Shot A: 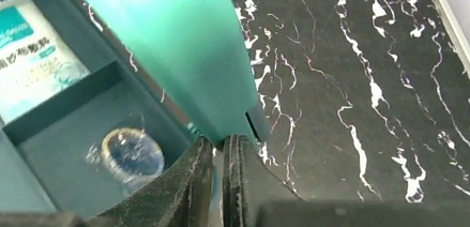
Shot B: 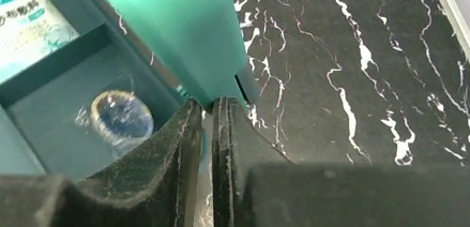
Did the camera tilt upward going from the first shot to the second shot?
No

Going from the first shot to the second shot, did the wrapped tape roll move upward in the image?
Yes

